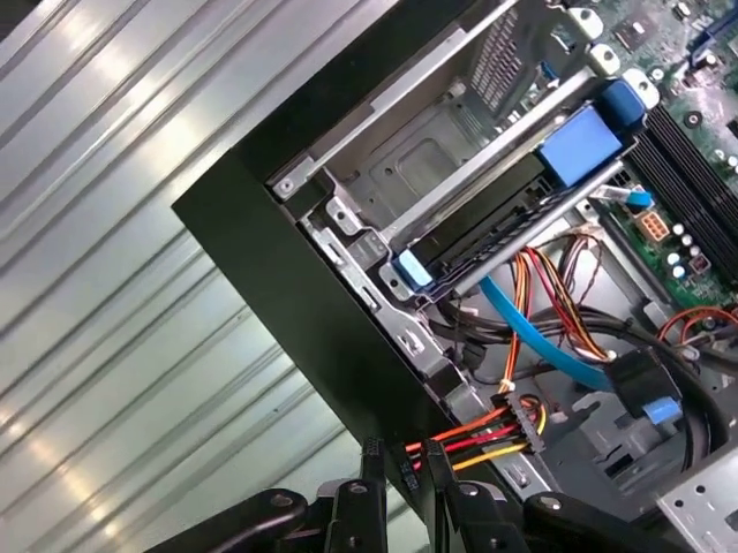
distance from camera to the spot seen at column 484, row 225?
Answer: 7.5 inches
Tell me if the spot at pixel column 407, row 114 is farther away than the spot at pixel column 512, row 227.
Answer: yes
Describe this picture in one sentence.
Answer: A black gripper reaches towards coloured wires at the edge of an open computer case, which has a green circuit board and blue plastic parts inside and sits on a ridged metallic surface.
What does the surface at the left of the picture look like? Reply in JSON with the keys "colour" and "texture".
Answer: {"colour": "silver grey", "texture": "shiny with parallel grooves"}
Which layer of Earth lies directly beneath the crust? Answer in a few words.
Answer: The mantle
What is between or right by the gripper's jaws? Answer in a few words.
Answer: Red, orange and yellow wires
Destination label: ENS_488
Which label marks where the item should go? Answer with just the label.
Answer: ENS_488
